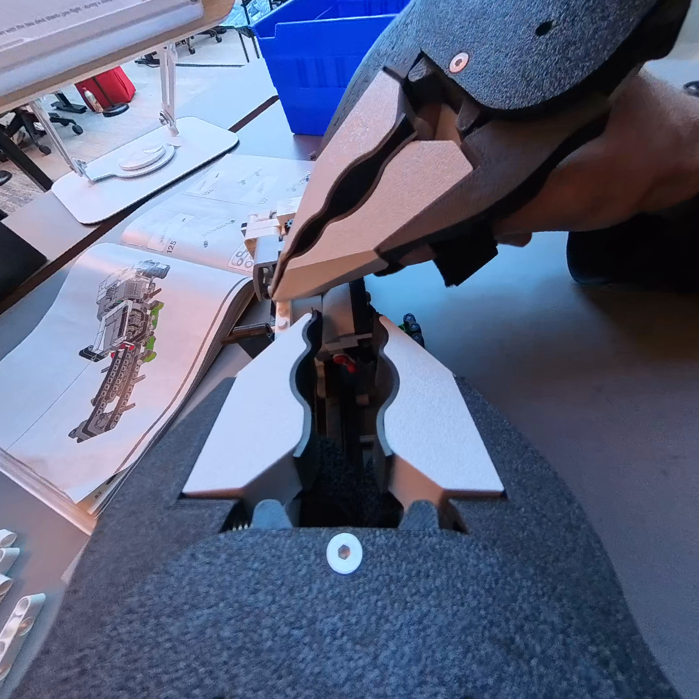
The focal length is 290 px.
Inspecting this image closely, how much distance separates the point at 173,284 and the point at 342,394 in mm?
172

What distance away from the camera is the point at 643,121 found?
0.102 m

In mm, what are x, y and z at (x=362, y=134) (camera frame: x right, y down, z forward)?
(5, -86, 117)

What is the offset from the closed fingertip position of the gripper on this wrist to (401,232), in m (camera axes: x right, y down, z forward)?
(0.019, -0.028, -0.047)

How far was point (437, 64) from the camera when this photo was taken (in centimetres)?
9.8

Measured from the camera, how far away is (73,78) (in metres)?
0.257

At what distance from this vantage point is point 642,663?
0.042 metres

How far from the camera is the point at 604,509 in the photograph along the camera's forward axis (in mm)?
141

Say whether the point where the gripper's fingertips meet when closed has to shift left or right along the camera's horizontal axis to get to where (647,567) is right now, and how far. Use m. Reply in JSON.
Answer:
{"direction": "right", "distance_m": 0.130}

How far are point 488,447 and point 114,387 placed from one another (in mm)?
247

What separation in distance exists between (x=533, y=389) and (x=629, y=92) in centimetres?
13.5

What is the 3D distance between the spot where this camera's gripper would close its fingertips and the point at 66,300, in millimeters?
272

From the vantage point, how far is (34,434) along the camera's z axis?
0.200 meters

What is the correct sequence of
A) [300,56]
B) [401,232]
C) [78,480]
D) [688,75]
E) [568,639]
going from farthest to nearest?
[688,75]
[300,56]
[78,480]
[401,232]
[568,639]

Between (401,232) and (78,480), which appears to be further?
(78,480)

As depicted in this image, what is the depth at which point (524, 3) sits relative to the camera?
84 millimetres

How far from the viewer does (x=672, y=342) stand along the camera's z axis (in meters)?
0.178

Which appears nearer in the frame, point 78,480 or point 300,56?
point 78,480

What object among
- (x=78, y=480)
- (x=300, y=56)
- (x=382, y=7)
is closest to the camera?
(x=78, y=480)

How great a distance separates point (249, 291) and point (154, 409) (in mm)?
107

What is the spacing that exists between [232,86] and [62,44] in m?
0.360

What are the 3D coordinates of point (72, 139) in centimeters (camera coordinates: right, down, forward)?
(-236.0, -178.9, 250.0)

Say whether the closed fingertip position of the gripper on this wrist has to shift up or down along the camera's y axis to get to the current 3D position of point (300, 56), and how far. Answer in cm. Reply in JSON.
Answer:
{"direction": "up", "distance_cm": 29.3}

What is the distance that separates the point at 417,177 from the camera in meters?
0.103

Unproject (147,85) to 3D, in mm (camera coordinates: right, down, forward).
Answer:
(-2065, -2701, 2994)

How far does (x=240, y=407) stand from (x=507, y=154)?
0.109 meters

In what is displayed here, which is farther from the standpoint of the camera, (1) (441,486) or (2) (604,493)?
(2) (604,493)
